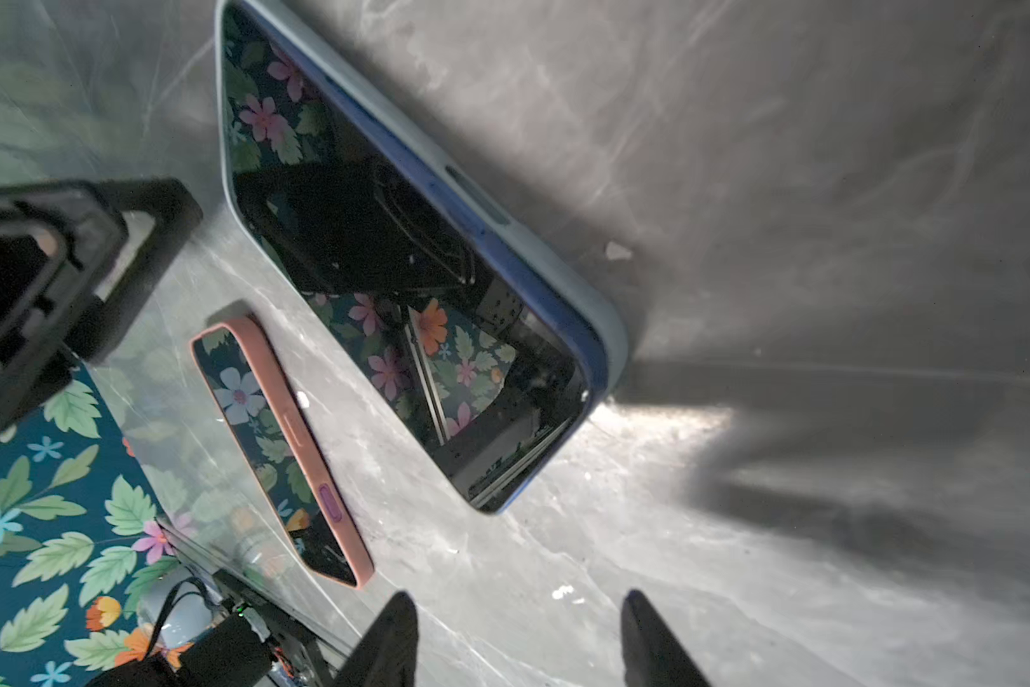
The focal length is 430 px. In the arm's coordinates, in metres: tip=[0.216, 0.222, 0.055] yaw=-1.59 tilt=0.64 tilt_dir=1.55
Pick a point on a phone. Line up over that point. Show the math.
Phone: at (238, 363)
Spot straight below the gripper: (596, 495)
Error right in the image: about -0.190 m
Error up in the image: about -0.008 m (measured in the arm's xy plane; from this camera angle, the point appears above the landing spot)
Image right, in the arm's axes = (cos(yaw), sin(yaw)) = (cos(-1.59), sin(-1.59)) = (-0.019, -1.000)
Image up, in the arm's axes = (-sin(yaw), cos(yaw)) = (1.000, -0.019)
Move = error right * image right + error up * image up = -0.190 * (-0.019, -1.000) + (-0.008) * (1.000, -0.019) = (-0.004, 0.190) m
Goal = tip + move = (0.216, 0.222) + (-0.004, 0.190) = (0.212, 0.412) m
Distance to move = sqrt((-0.004)^2 + 0.190^2) = 0.190 m
Lined up already (within 0.02 m)? 0.190 >= 0.02, so no
